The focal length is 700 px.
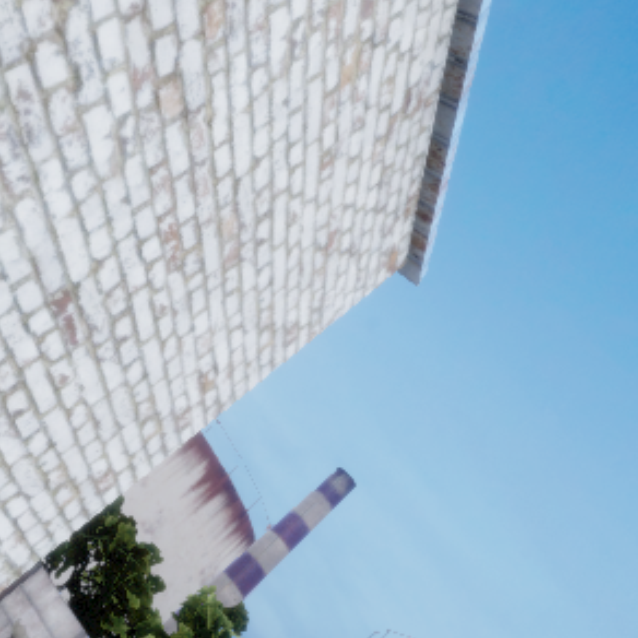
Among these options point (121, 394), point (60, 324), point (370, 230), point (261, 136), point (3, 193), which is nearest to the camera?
point (3, 193)

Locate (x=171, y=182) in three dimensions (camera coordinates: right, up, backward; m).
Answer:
(-1.38, 1.28, -6.26)

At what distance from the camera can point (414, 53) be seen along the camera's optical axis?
321 inches

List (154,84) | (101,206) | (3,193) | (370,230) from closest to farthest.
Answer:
(3,193), (154,84), (101,206), (370,230)

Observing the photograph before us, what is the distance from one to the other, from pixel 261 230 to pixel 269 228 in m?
0.15

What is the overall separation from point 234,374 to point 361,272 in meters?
2.57

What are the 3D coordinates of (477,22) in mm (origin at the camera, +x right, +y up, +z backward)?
(1783, 3454, -8222)

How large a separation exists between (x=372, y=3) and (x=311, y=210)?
99.6 inches

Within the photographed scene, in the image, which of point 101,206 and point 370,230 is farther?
point 370,230

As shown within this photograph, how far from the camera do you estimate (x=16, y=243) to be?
5257mm

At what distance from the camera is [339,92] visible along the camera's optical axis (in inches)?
295

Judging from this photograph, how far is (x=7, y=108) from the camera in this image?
4.45 metres

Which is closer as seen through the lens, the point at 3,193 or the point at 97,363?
the point at 3,193

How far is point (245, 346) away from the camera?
30.8 feet

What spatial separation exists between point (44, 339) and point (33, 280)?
0.78m

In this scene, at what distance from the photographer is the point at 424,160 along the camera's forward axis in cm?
1012

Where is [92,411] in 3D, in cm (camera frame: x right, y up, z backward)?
(-252, -101, -757)

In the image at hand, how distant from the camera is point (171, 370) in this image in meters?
8.31

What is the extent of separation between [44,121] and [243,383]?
583 centimetres

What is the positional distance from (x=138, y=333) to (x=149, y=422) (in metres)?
1.77

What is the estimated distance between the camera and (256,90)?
21.0ft

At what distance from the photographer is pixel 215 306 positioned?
8199mm

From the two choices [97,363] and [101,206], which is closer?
[101,206]
